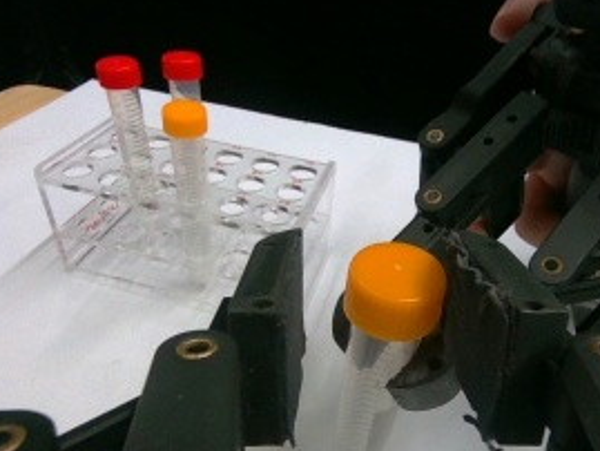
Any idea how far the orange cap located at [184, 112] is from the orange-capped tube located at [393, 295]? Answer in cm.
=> Straight line: 17 cm.
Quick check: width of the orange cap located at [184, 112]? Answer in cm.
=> Approximately 2 cm.
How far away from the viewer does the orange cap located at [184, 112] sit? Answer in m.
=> It's about 0.23 m away.
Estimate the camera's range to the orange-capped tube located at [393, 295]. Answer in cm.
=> The orange-capped tube located at [393, 295] sits about 10 cm away.
